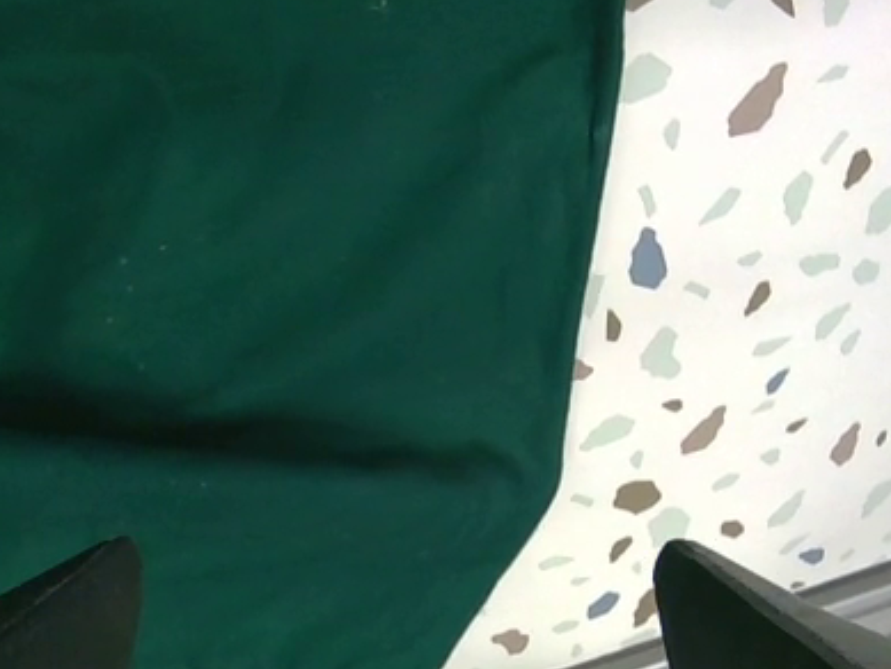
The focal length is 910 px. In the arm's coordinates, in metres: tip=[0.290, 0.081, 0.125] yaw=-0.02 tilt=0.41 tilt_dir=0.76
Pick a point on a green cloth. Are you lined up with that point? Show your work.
Green cloth: pixel (154, 216)
Where the gripper would land: (270, 288)
Gap right in the image ≈ -0.027 m
Gap up in the image ≈ 0.023 m
Image right, in the arm's axes = (cos(yaw), sin(yaw)) = (cos(-0.02), sin(-0.02)) = (1.000, -0.020)
Image up, in the arm's axes = (-sin(yaw), cos(yaw)) = (0.020, 1.000)
Move = gap right · image right + gap up · image up = -0.027 · (1.000, -0.020) + 0.023 · (0.020, 1.000) = (-0.027, 0.024) m
Target = tip + move = (0.290, 0.081) + (-0.027, 0.024) = (0.263, 0.105) m
Distance to move = √((-0.027)² + 0.024²) = 0.036 m
Lined up (within 0.02 m)? 0.036 ≥ 0.02, so no
